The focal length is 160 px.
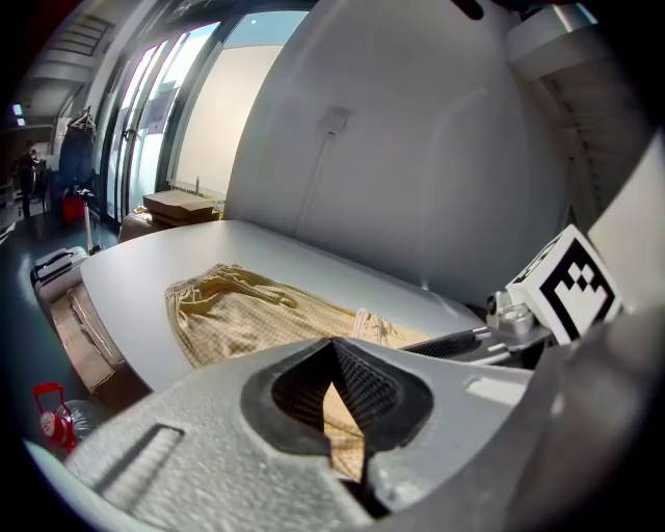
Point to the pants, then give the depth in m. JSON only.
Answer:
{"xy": [239, 312], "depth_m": 0.196}

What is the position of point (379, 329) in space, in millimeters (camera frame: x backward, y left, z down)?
(-241, -80, 112)

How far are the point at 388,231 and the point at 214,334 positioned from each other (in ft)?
2.149

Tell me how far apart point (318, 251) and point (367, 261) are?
9.15 inches

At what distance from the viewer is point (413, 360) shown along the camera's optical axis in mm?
61

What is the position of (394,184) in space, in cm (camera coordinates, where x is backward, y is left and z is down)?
(-57.2, -25.4, -31.7)

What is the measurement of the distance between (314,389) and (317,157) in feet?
2.234

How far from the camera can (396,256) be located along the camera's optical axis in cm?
67.5

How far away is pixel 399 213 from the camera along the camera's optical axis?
24.04 inches

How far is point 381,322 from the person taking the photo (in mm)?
259

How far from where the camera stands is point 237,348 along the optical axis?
0.483 ft

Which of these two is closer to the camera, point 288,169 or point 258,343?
point 258,343

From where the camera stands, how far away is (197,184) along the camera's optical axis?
771 mm

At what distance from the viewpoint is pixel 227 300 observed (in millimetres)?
203

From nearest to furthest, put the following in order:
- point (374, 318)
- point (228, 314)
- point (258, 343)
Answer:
point (258, 343), point (228, 314), point (374, 318)

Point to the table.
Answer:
(125, 281)

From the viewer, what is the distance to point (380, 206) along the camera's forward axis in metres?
0.605

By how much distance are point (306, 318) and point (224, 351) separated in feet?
0.414

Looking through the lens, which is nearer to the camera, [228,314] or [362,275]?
[228,314]
